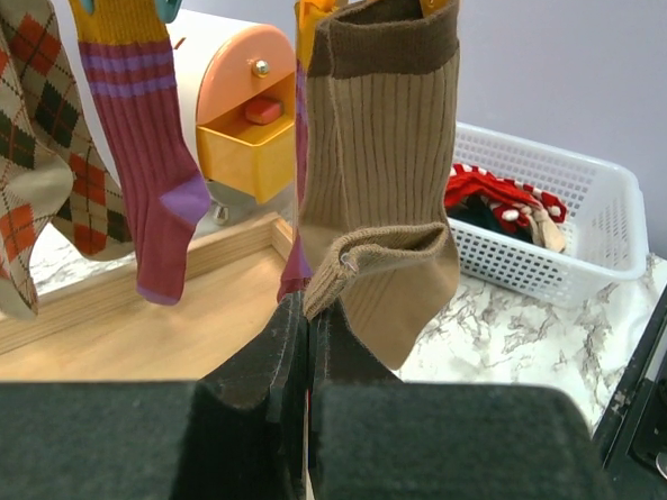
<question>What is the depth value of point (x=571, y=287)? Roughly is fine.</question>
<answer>Roughly 52 cm</answer>
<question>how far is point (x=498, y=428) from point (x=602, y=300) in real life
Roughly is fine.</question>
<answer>Roughly 66 cm</answer>
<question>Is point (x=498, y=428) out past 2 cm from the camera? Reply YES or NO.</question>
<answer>YES</answer>
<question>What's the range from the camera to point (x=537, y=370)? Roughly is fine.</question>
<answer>Roughly 50 cm</answer>
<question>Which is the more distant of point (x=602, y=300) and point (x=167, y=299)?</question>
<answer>Point (x=602, y=300)</answer>
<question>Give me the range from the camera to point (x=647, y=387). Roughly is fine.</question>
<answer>Roughly 49 cm</answer>
